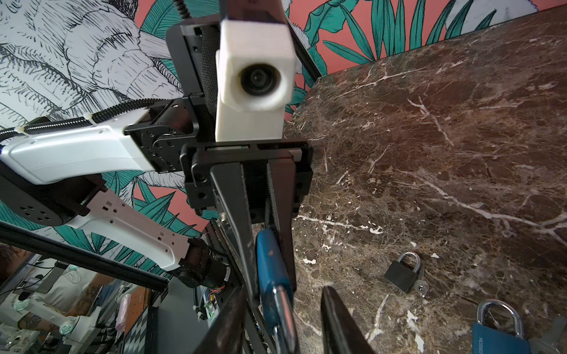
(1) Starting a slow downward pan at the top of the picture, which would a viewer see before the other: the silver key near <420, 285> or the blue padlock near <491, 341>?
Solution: The silver key
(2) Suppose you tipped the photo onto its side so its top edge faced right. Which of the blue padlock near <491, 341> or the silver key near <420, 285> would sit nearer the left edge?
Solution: The blue padlock
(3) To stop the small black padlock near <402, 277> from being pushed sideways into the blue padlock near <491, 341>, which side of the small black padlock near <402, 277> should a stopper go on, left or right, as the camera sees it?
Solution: Right
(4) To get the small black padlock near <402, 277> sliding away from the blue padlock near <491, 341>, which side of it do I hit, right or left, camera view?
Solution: Right
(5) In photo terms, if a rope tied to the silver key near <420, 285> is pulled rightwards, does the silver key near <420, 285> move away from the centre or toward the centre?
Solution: Away from the centre
